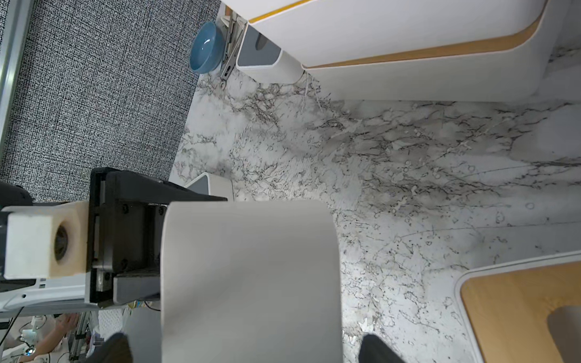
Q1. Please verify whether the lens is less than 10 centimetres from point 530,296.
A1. no

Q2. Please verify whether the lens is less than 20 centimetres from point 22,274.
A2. yes

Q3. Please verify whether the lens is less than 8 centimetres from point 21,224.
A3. no

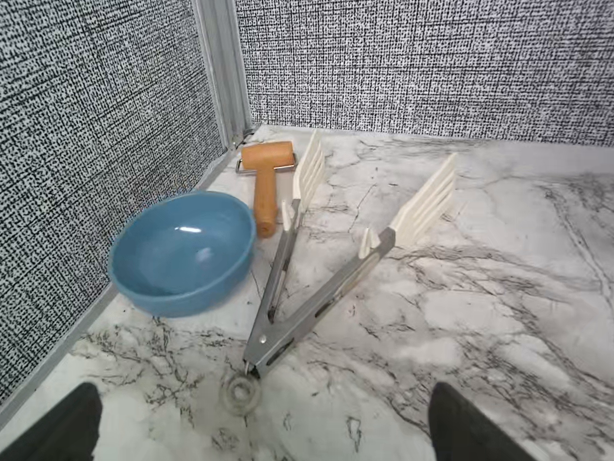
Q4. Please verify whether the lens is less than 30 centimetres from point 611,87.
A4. no

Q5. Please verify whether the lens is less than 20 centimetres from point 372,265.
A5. no

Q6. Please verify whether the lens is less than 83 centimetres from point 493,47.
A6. yes

